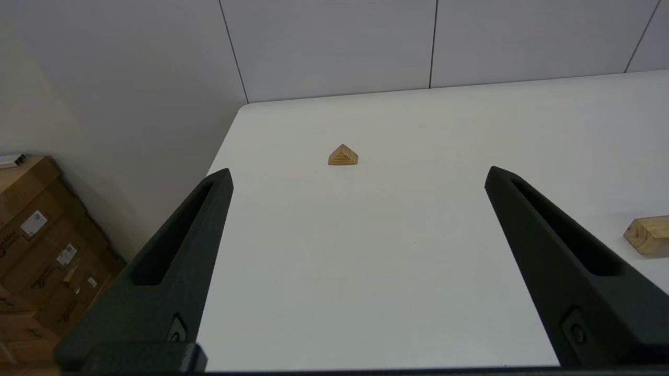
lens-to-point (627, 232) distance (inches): 15.0
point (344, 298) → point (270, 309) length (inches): 3.1
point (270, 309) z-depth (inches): 14.0
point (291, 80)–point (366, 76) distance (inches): 6.2
